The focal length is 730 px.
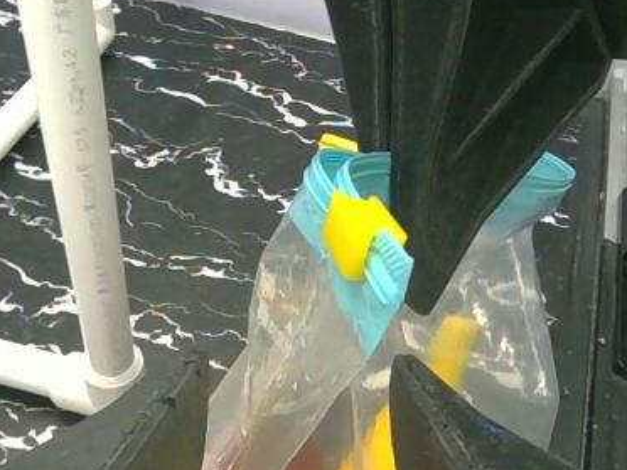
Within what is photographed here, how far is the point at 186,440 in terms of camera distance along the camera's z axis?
126 mm

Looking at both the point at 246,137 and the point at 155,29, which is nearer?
the point at 246,137

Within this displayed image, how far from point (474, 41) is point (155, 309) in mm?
361

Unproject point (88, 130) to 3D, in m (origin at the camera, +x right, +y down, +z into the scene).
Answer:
(-0.085, -0.039, 0.278)

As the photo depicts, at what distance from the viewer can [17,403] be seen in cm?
42.3

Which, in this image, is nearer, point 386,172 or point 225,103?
point 386,172

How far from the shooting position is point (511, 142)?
0.608 ft

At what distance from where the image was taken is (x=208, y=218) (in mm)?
552

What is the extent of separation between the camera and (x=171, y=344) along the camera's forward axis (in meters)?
0.465

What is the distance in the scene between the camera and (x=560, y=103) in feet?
0.609

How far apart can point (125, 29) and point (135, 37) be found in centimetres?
2.1

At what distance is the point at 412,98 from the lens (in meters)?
0.161

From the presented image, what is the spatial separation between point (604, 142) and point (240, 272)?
369mm

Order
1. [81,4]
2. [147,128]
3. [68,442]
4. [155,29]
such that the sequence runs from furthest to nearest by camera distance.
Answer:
1. [155,29]
2. [147,128]
3. [81,4]
4. [68,442]

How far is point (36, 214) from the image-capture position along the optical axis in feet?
1.761

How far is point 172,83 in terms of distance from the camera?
2.209 feet

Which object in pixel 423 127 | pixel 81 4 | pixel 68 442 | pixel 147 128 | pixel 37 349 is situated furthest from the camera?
pixel 147 128

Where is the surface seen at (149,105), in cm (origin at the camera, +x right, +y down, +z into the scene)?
(-14.4, -11.3, 64.7)

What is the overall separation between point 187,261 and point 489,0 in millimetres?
381

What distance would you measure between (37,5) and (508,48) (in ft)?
0.507

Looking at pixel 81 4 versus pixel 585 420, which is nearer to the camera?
pixel 81 4

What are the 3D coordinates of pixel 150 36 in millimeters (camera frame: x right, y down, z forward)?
(-160, -194, 727)

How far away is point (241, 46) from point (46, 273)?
33.3 cm
